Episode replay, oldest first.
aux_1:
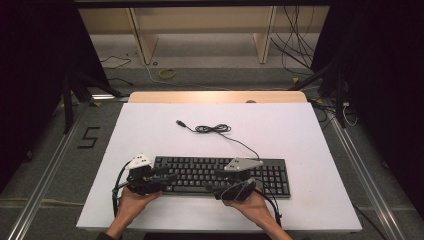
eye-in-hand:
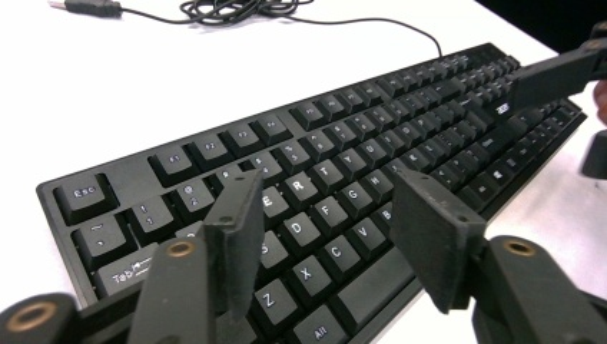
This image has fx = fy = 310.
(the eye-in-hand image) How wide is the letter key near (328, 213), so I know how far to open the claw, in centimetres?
1.5
